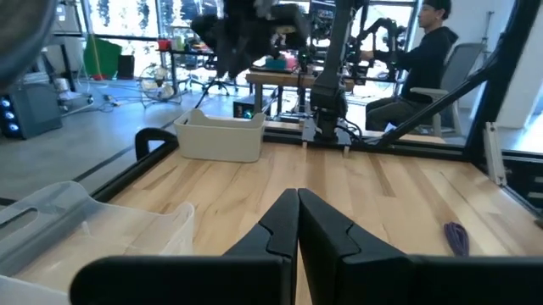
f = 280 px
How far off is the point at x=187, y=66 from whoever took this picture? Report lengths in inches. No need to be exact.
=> About 147 inches.
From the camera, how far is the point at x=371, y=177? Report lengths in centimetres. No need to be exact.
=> 59 centimetres from the camera.
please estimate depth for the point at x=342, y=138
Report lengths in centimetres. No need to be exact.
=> 72 centimetres or so.
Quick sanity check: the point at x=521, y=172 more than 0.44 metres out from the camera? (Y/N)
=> Y.
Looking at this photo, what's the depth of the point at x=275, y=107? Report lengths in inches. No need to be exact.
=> About 117 inches from the camera.
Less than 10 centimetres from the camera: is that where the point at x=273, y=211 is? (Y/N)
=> Y.
